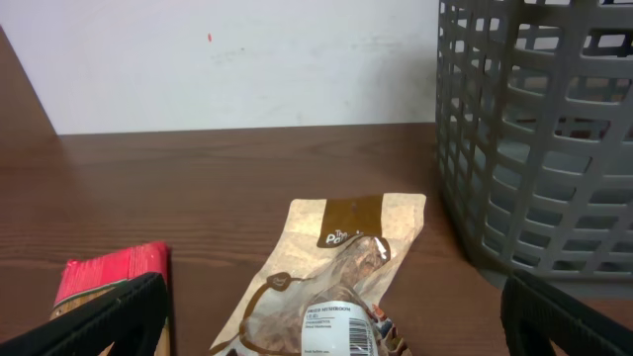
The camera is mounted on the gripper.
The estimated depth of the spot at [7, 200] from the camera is 45.6 cm.
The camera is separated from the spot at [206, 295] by 29.8 cm.
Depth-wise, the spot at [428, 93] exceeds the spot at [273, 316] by 33.3 cm.
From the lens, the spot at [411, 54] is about 55.0 cm away.
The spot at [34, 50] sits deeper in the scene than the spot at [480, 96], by 33.4 cm.
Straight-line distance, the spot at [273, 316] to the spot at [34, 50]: 66.2 cm.
